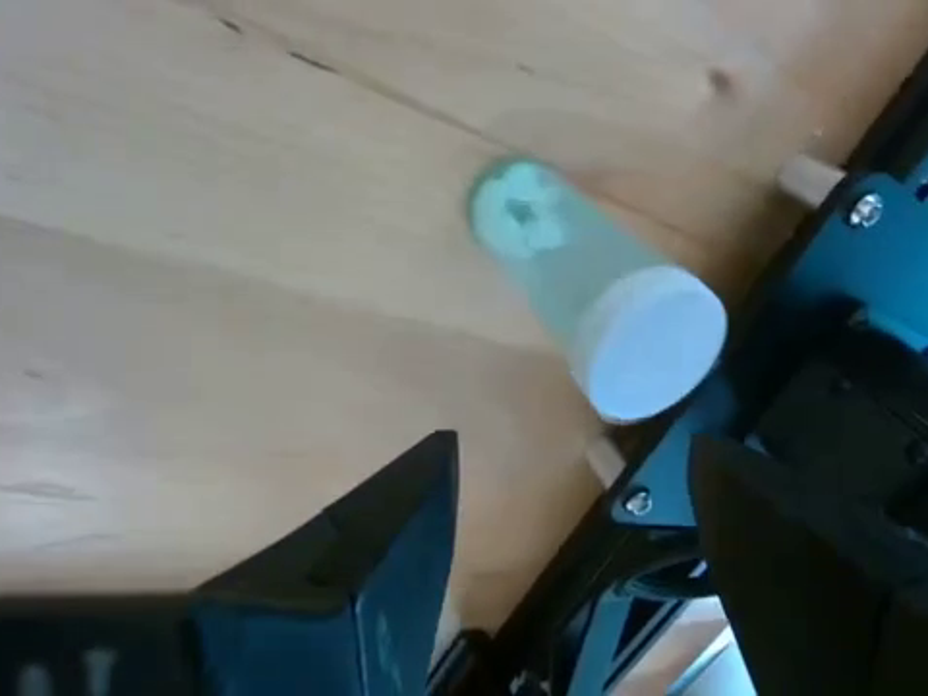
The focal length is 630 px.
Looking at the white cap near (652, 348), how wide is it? about 2.6 cm
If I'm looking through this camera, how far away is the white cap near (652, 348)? about 10.2 cm
